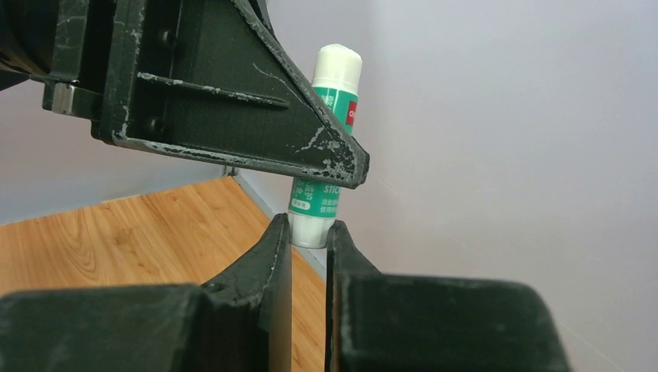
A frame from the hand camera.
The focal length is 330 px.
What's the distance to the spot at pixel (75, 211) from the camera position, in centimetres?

Around 61.3 cm

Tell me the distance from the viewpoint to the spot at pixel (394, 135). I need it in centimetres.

Around 50.9 cm

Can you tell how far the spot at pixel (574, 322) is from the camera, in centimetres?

Around 38.2 cm

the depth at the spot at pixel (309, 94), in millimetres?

Around 113 mm

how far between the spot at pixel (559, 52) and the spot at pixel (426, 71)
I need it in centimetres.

Around 15.3 cm

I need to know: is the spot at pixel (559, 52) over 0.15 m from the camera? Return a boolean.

True

